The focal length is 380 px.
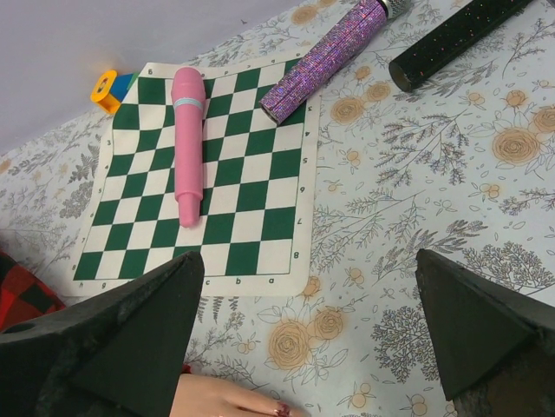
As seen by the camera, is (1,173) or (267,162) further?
(1,173)

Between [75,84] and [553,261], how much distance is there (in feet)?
2.27

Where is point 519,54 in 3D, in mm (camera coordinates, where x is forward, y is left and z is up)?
(371, -254, 162)

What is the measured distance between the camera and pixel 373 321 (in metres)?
0.32

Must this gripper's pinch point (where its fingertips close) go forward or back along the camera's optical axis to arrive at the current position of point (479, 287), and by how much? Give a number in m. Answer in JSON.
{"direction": "back", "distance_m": 0.052}

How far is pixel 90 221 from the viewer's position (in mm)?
530

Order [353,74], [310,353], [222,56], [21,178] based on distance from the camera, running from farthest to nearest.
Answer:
[21,178] > [222,56] > [353,74] > [310,353]

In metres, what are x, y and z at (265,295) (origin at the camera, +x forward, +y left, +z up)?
(0.373, 0.011, -0.086)

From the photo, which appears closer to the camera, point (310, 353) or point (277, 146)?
point (310, 353)

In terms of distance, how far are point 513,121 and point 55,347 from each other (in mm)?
398

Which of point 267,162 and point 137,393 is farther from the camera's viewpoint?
point 267,162

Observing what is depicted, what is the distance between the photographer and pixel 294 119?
1.506 ft

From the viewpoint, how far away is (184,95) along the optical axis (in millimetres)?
505

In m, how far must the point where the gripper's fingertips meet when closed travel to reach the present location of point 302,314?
0.22

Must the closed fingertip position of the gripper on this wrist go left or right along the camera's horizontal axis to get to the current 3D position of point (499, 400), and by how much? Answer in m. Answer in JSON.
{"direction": "right", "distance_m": 0.038}

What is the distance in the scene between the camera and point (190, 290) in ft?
0.45

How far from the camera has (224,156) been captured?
0.48 meters

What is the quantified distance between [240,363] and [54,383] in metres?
0.31

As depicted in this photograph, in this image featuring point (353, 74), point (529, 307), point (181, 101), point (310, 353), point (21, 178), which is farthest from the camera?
point (21, 178)

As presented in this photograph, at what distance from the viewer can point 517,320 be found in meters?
0.07

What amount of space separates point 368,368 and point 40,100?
0.66 metres

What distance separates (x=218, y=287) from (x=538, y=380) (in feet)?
1.16

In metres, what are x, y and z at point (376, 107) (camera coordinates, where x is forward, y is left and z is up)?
(0.417, -0.113, 0.114)

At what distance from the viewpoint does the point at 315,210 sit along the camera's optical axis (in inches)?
15.41

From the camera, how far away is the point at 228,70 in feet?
1.82

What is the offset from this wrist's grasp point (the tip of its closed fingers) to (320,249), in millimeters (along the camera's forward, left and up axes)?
(221, -31, -21)

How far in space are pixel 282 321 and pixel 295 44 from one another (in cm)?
37.4
